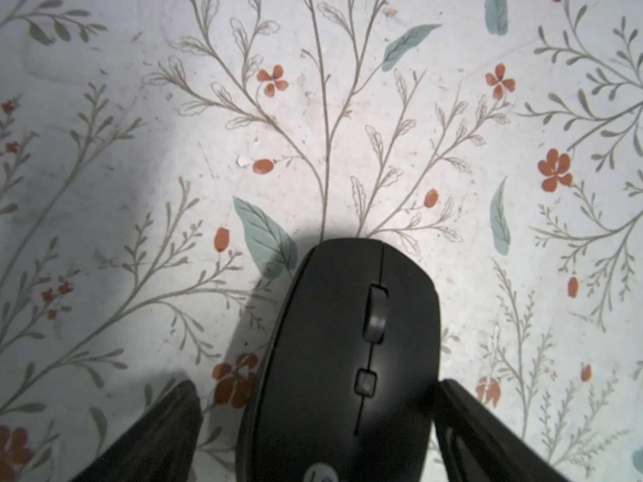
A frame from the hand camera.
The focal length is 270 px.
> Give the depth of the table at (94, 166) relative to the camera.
9.3cm
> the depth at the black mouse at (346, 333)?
8.3cm
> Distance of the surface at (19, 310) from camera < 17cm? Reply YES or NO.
YES
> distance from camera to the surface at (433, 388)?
8.9cm
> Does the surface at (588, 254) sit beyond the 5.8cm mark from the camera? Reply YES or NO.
YES
